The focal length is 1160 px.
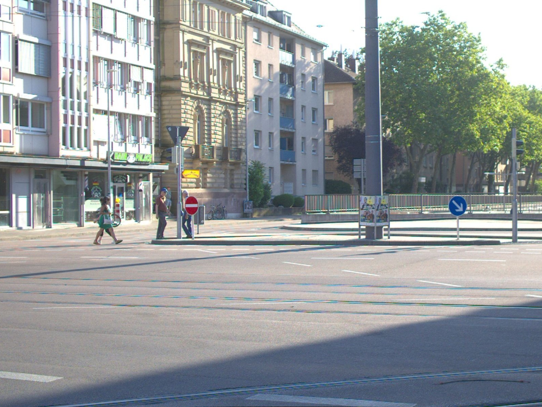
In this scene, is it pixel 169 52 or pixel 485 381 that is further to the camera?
pixel 169 52

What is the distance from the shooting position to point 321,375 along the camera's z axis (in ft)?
32.0

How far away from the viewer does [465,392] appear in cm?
892

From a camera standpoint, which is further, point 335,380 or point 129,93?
point 129,93

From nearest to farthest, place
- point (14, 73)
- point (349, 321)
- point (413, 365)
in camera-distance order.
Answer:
1. point (413, 365)
2. point (349, 321)
3. point (14, 73)

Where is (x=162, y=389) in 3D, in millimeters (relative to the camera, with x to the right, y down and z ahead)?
(-852, 1452, 9118)

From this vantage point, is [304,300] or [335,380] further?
[304,300]

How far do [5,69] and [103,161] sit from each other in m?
9.09

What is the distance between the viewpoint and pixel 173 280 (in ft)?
70.2

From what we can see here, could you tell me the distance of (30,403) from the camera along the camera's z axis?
8.53 m

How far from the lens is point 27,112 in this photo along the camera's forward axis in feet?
192

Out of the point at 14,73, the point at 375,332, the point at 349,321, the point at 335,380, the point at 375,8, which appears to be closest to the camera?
the point at 335,380

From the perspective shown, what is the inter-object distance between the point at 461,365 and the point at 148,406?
3.21 meters

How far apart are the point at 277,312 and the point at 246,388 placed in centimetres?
598

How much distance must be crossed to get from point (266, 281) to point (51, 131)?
138ft

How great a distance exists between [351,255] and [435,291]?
963 centimetres

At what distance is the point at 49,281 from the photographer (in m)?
21.1

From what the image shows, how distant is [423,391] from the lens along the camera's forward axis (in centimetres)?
895

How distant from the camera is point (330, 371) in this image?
1001cm

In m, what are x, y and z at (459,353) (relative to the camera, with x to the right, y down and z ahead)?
(1.80, 1.43, 11.10)

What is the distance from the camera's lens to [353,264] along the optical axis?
24418mm

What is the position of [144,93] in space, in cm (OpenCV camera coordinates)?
(-767, -660, 7023)

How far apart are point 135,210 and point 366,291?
170 ft
